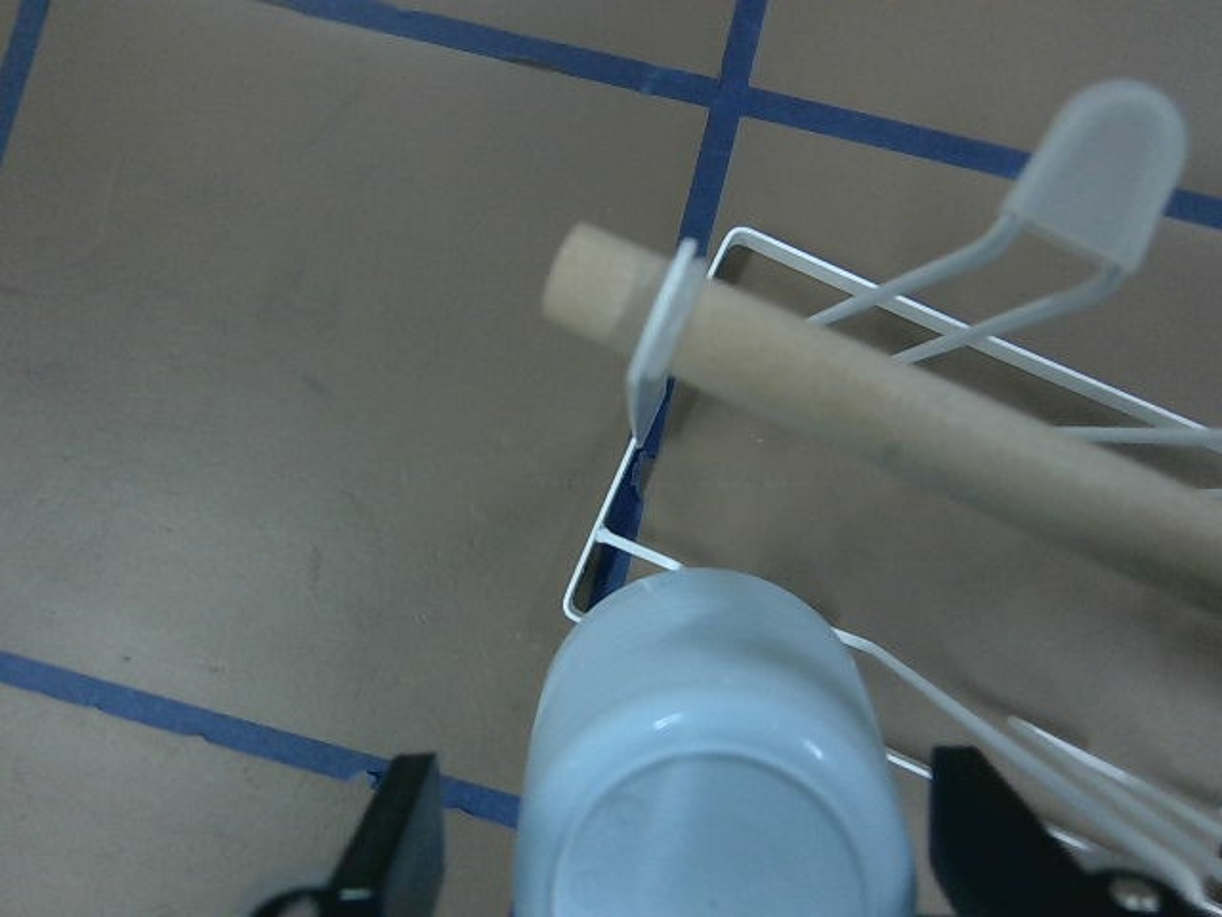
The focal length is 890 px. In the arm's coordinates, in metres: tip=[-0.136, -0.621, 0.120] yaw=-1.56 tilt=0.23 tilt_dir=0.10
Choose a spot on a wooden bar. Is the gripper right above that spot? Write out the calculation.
Wooden bar: pixel (898, 409)
Going straight down, the gripper lands at: (681, 781)
Error right in the image: about 0.025 m
Error up in the image: about 0.056 m
Image right, in the arm's axes = (cos(yaw), sin(yaw)) = (cos(-1.56), sin(-1.56)) = (0.011, -1.000)
Image up, in the arm's axes = (-sin(yaw), cos(yaw)) = (1.000, 0.011)
Move = error right * image right + error up * image up = 0.025 * (0.011, -1.000) + 0.056 * (1.000, 0.011) = (0.056, -0.024) m
Target = tip + move = (-0.136, -0.621) + (0.056, -0.024) = (-0.080, -0.645) m
Length of the move = sqrt(0.056^2 + (-0.024)^2) = 0.061 m
Lined up (within 0.02 m)? 0.061 >= 0.02, so no
